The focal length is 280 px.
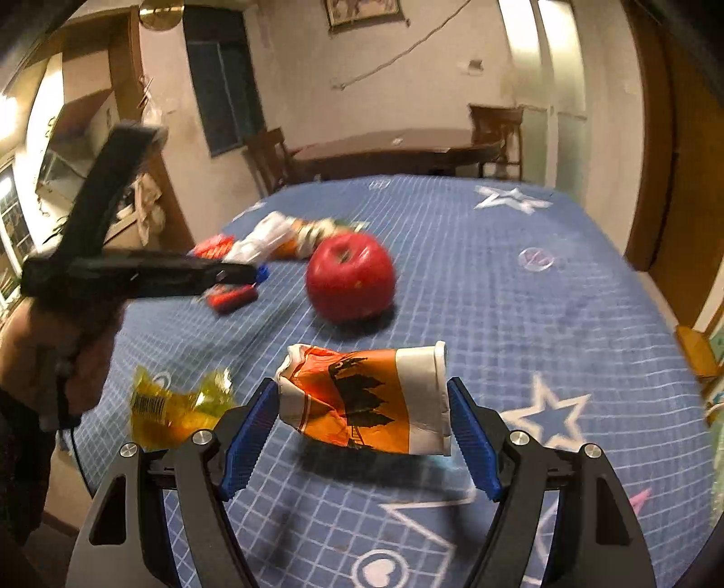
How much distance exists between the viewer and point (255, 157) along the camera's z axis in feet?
4.983

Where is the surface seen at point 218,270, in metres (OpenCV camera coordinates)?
(-0.100, -0.025, 0.173)

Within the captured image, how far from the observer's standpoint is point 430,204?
0.415 metres

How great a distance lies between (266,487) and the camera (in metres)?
0.127

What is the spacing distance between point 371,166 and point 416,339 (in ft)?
3.110

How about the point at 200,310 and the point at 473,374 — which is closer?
the point at 473,374

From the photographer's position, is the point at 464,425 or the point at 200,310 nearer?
the point at 464,425

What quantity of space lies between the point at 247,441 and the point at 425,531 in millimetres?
95

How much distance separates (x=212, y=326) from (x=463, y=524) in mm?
271

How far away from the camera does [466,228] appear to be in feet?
1.093

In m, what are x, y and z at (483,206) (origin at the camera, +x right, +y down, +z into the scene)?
(0.186, -0.157, 0.387)

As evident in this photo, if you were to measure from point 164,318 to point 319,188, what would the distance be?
0.438m

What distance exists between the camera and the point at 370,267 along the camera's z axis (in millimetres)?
211

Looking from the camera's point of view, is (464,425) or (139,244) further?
(139,244)

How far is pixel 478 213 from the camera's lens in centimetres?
36.4

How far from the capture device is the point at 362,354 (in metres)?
0.114

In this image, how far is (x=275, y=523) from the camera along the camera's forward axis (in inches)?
4.32
